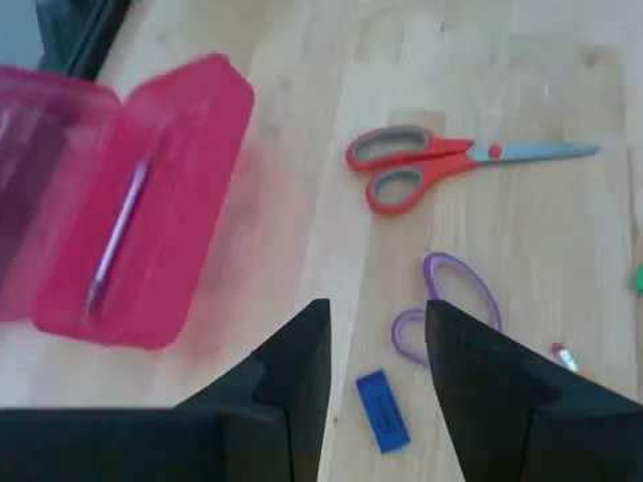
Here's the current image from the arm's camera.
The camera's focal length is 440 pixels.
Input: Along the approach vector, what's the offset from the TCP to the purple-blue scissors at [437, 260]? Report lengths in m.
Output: approx. 0.194m
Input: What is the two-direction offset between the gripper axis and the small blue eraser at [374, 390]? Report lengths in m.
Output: right: 0.012m, down: 0.134m
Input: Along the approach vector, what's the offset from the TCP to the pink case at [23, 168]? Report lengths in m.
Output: approx. 0.285m
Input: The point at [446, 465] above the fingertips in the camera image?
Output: no
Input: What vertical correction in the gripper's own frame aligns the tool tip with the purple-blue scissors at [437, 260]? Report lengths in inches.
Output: down: 2.4in
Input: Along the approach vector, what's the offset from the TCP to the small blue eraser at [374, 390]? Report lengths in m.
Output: approx. 0.142m
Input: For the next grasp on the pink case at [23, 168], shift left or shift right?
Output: left
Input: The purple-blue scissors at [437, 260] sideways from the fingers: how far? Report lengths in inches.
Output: right: 2.3in
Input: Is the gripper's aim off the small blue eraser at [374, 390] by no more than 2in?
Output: no
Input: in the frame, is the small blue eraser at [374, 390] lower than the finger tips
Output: yes
